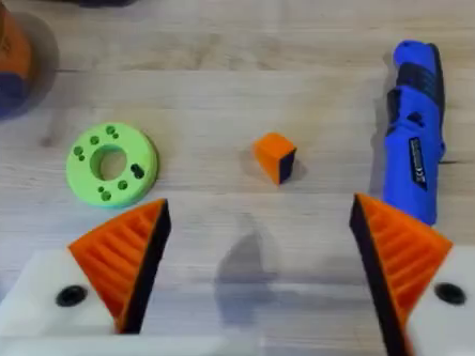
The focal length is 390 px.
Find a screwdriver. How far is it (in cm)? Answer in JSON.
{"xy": [416, 127], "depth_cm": 36.4}
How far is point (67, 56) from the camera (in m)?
0.44
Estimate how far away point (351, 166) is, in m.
0.40
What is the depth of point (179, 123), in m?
0.42
